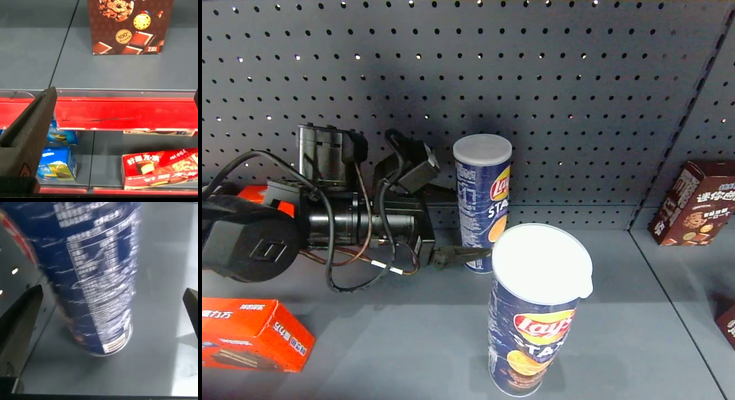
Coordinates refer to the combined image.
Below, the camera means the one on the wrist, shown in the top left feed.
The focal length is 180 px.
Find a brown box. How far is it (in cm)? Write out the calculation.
Position in the image: (128, 27)
Edge pixels: (90, 27), (167, 27)
Span in pixels = 167 - 90 = 77 px
Physical span ≈ 8.8 cm
Distance = focal length · physical span / span in pixels = 180 · 8.8 / 77 = 20.6 cm
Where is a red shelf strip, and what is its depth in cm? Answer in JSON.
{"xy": [126, 112], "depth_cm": 19.3}
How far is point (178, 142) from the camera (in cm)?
56.9
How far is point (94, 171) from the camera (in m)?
0.528
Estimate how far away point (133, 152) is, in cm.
55.5
